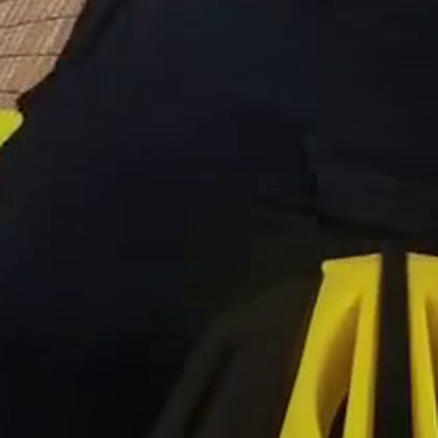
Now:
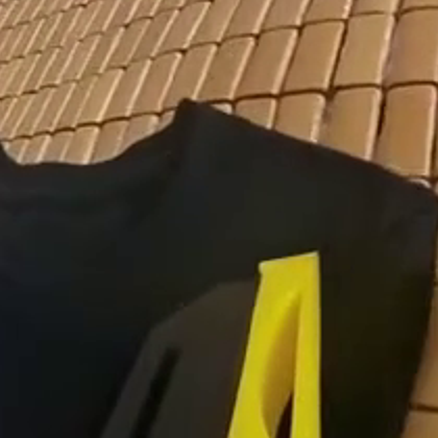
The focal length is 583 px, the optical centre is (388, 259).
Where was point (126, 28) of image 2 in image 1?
out of view
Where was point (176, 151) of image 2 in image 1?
out of view
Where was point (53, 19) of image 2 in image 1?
out of view
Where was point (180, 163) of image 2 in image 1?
out of view
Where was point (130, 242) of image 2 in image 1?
out of view
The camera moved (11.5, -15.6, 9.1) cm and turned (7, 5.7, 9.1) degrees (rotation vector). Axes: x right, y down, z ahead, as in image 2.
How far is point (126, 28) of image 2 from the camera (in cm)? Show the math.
Match in image 1: out of view, so can't triangulate
Depth ≈ 39.4 cm
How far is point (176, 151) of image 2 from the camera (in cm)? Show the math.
Match in image 1: out of view, so can't triangulate
Depth ≈ 29.9 cm
